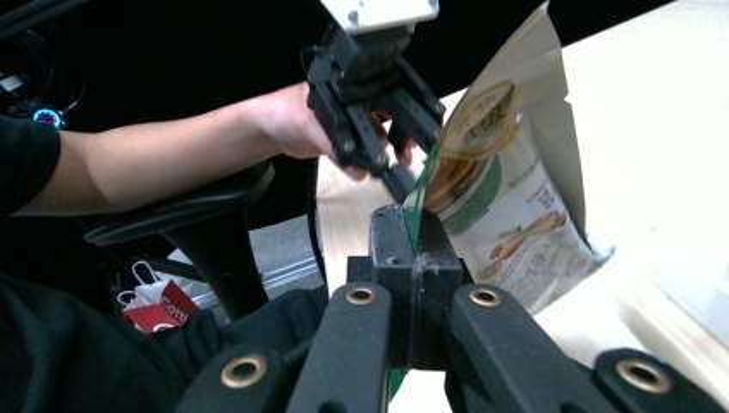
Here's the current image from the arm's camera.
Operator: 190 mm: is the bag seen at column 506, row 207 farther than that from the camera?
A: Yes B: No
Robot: B
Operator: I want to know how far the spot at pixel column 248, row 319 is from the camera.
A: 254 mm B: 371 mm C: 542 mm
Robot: B
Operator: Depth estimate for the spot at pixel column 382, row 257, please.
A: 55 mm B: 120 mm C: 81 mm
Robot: C
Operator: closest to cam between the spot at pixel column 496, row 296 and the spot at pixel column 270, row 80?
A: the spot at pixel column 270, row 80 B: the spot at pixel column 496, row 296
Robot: B
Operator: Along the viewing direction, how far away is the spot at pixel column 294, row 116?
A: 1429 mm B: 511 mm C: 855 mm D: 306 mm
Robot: D
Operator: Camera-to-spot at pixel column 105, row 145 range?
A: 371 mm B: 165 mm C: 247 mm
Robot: A
